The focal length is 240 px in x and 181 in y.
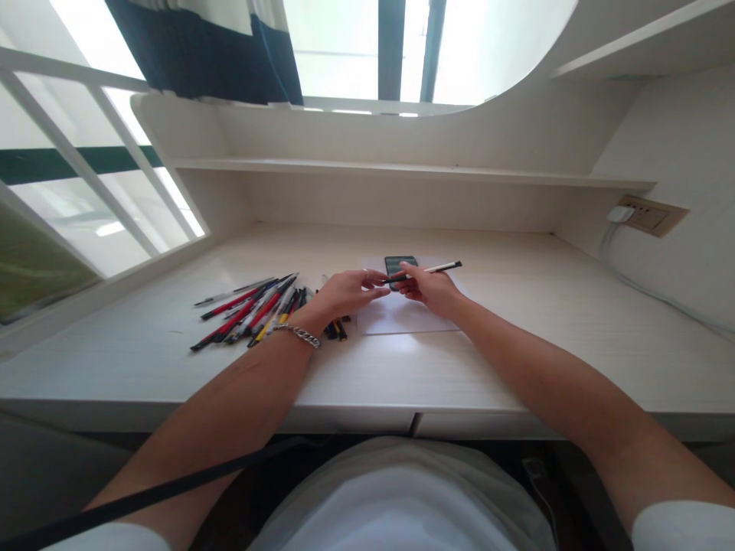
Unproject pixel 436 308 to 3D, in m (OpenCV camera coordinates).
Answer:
(0.103, 0.064, 0.344)

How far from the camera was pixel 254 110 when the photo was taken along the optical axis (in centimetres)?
63.8

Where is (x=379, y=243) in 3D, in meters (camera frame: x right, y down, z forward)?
(0.051, -0.163, 0.900)

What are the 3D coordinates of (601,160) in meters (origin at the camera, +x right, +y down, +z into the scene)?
(0.612, -0.401, 0.542)

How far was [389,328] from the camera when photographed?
36.7cm

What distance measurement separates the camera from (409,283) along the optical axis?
395 millimetres

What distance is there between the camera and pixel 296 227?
87.5 cm

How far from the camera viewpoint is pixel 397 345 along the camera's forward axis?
1.106 feet

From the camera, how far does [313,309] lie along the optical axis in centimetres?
30.8

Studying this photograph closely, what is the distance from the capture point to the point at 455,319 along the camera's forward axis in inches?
12.69

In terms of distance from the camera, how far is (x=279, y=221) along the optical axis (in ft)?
2.830

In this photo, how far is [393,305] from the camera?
0.423 metres
